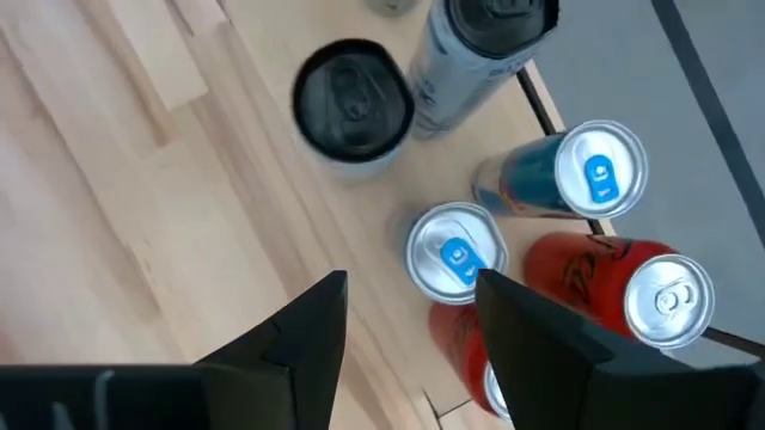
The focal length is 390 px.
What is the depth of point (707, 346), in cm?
127.3
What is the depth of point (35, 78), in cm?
34.5
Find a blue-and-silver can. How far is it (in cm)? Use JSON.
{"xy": [484, 35], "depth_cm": 17.6}
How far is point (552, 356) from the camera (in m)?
0.069
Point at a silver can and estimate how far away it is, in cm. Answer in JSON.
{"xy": [456, 243], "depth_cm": 19.8}
